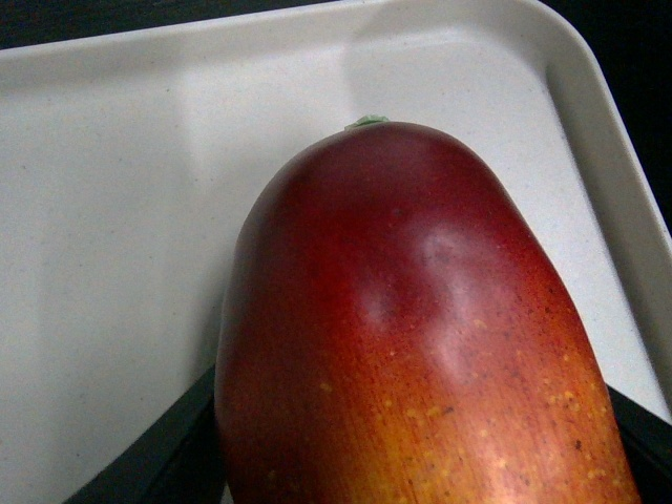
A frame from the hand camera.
- depth of the point at column 287, row 479: 6.0 cm
- the point at column 233, row 350 distance to camera: 7.7 cm
- the point at column 611, row 316/the point at column 260, row 225 closer to camera: the point at column 260, row 225
